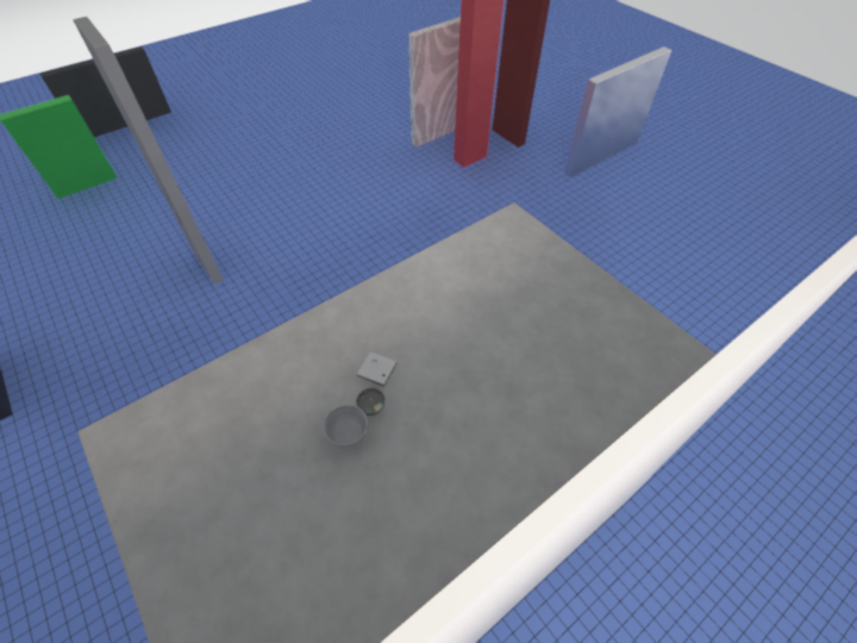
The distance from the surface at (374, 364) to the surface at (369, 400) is 0.090 m.
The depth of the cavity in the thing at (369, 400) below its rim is 0.014 m.
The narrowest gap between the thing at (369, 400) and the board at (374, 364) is 0.019 m.
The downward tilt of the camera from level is 52 degrees.
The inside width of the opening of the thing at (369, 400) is 0.062 m.
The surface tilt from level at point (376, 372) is 1 degree.
